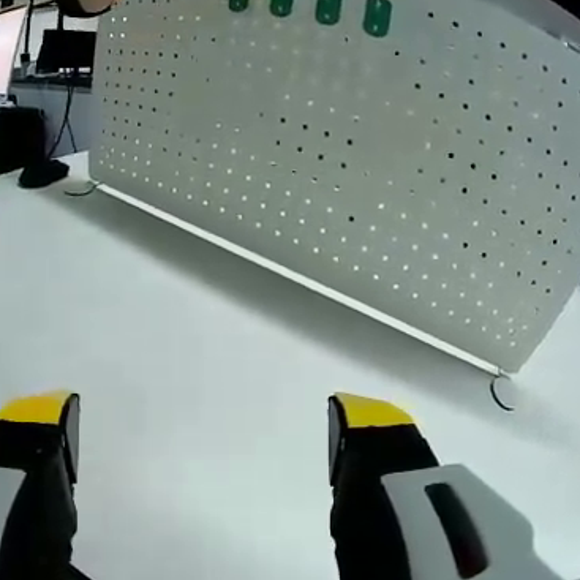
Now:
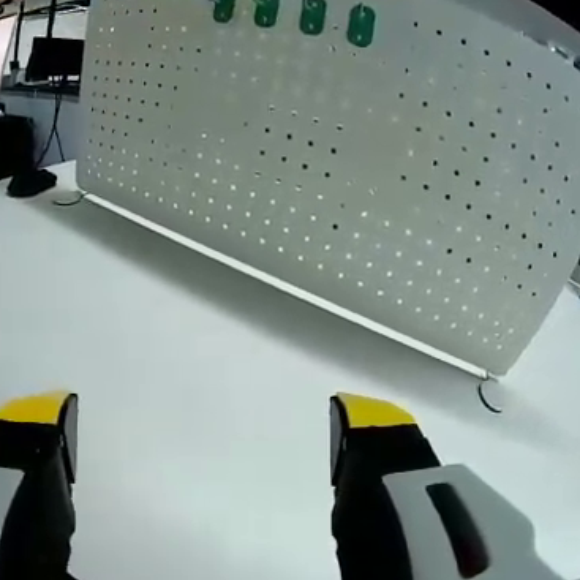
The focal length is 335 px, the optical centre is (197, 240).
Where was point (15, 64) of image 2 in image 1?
[25, 56]
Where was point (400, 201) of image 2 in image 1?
[417, 194]
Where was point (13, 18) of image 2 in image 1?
[23, 10]
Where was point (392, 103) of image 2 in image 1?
[408, 94]
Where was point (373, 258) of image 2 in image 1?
[389, 251]
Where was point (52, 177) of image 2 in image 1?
[65, 168]
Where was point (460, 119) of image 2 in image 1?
[477, 112]
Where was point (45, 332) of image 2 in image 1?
[57, 324]
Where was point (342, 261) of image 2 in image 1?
[357, 254]
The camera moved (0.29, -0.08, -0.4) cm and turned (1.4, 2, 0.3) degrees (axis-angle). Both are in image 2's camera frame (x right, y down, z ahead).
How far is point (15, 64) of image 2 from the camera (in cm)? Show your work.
Match in image 1: (25, 56)
Lens distortion: too large to triangulate
Estimated depth ≈ 415.9 cm
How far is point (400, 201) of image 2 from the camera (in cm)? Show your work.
Match in image 1: (417, 194)
Lens distortion: too large to triangulate
Estimated depth ≈ 29.0 cm
